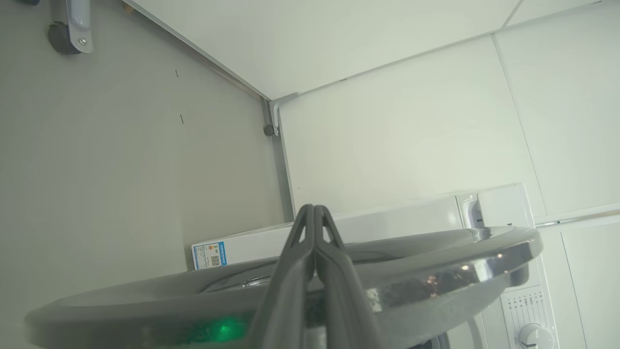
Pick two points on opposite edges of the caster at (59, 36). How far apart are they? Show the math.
Actual size ≈ 6.2 cm
Endpoints: (53, 23), (68, 54)
Apparent size = sqrt((68 - 53)^2 + (54 - 23)^2) = 34 px
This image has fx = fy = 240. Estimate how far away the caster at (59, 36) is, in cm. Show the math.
Depth = focal length * actual size / apparent size = 240 * 6.2 / 34 = 43.8 cm
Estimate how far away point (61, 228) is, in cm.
40.7
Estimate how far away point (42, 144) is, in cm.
40.8
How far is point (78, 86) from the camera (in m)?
0.492
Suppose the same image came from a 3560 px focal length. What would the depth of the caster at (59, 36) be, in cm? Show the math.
Depth = focal length * actual size / apparent size = 3560 * 6.2 / 34 = 649.2 cm
